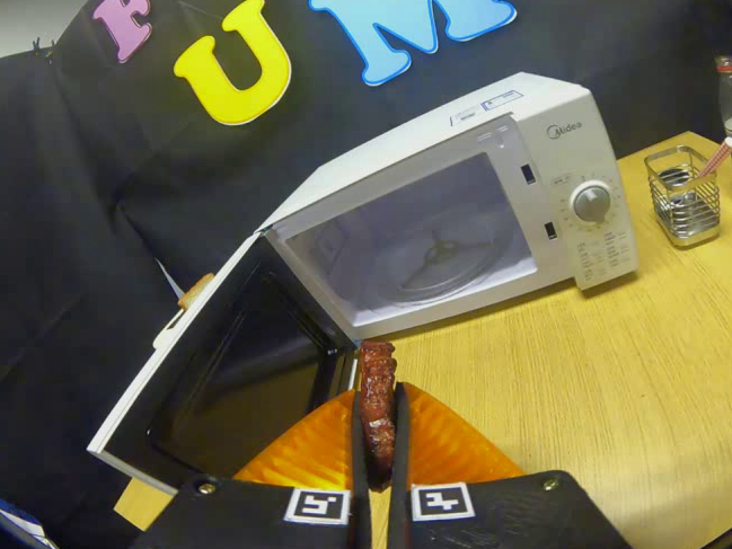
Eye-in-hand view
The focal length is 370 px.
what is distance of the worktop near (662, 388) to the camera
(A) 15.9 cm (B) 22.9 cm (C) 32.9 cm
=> B
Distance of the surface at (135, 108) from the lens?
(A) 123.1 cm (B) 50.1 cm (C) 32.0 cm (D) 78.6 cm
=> D
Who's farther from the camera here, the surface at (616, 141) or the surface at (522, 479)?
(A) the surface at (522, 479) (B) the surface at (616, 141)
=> B
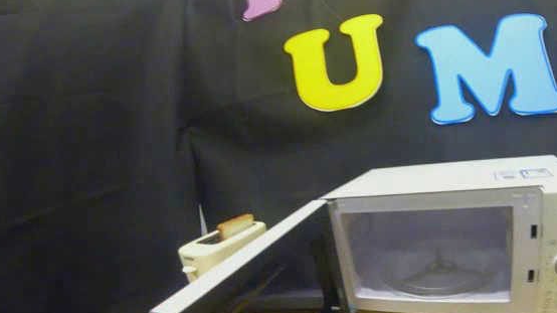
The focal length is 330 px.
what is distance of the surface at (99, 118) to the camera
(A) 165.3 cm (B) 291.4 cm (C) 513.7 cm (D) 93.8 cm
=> D
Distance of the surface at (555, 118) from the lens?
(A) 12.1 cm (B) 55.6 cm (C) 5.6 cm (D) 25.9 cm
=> B
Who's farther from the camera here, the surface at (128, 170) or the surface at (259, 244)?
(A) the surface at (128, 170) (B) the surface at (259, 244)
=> A
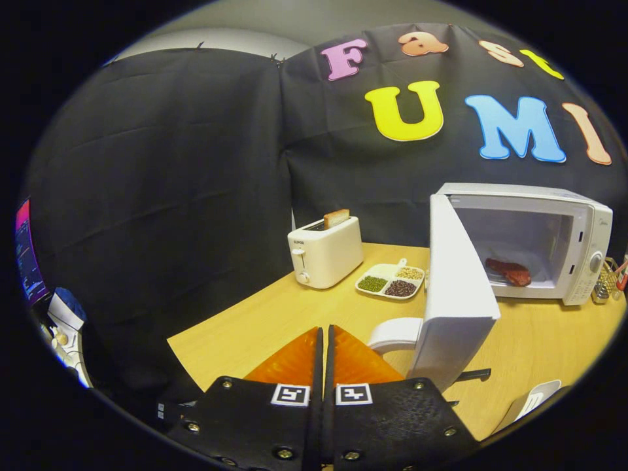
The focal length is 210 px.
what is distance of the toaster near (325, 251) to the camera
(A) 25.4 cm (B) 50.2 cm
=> B
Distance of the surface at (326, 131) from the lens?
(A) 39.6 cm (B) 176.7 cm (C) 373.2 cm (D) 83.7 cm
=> D
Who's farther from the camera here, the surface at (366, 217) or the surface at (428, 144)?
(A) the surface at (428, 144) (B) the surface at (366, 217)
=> B
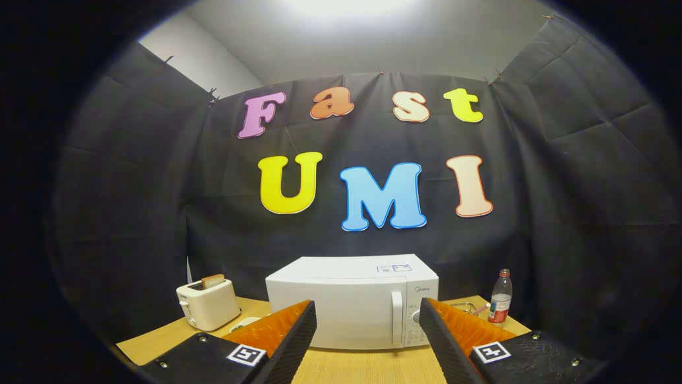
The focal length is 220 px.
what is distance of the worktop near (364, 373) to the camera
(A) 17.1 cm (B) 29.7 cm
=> B
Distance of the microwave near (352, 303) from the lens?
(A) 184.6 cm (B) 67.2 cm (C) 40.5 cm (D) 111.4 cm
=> C
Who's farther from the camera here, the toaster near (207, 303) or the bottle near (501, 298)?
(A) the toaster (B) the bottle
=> A
